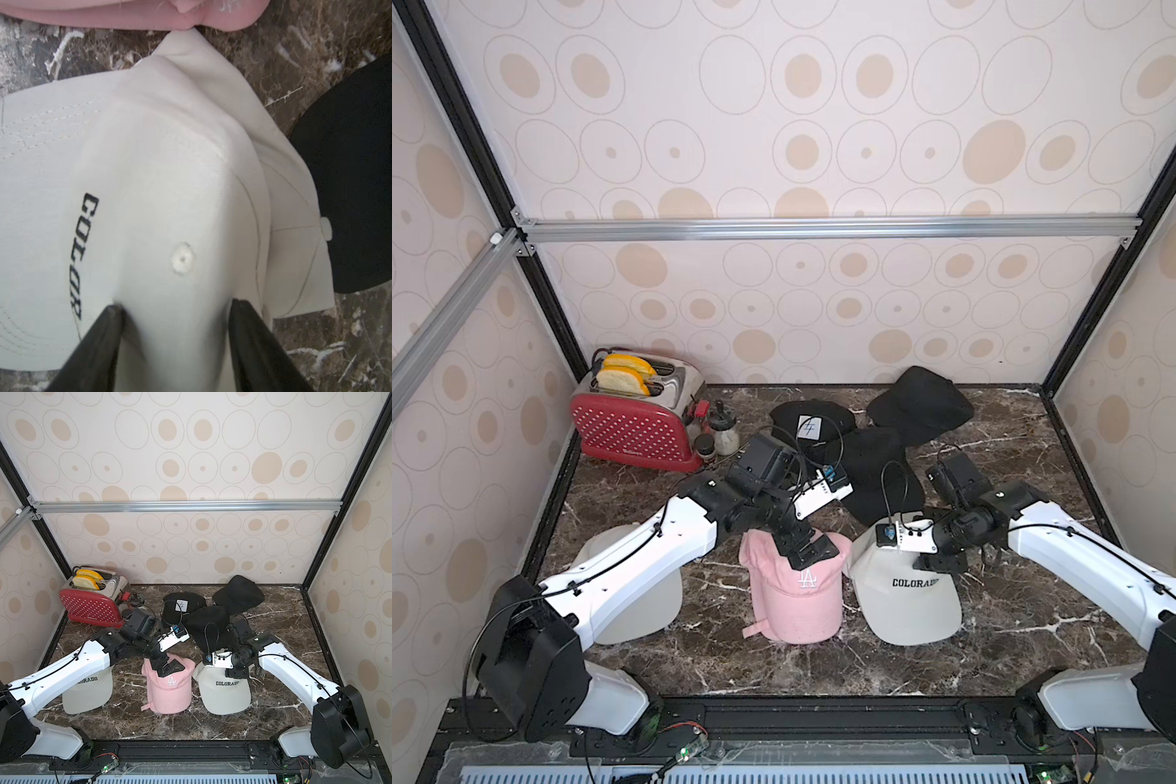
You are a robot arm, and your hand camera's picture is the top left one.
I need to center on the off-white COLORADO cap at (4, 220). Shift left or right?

Left

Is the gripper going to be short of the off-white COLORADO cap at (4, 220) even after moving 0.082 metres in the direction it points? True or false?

False

